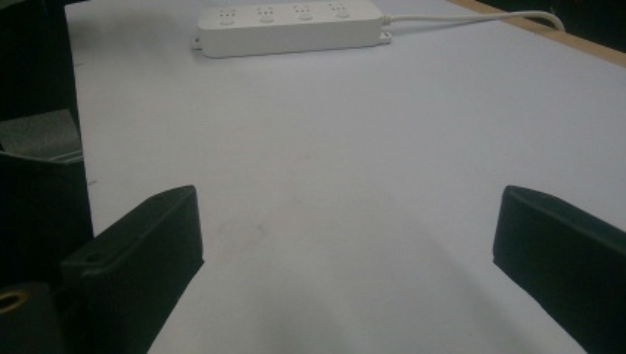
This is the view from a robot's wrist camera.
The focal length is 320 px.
1. Ranking the point at (133, 183) and the strip at (290, 30) by distance from the camera, which comes out farther? Format: JSON
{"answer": "strip at (290, 30)"}
2. The point at (428, 28) farther than the point at (451, 320) by (centimeters)? Format: JSON
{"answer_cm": 25.5}
3. Is the distance from the camera to the point at (117, 217) smaller than the distance from the camera to the point at (226, 317)? Format: JSON
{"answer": false}
4. Taking 7 centimetres as the threshold, is the point at (353, 280) beyond it from the camera? Format: JSON
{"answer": true}
5. How far apart are the strip at (290, 30) and the point at (226, 317) in real space, point to point (centimeters)? Format: JSON
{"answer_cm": 29.0}
6. distance from camera to the point at (483, 214) (centimeters)? Format: JSON
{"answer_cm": 20.0}
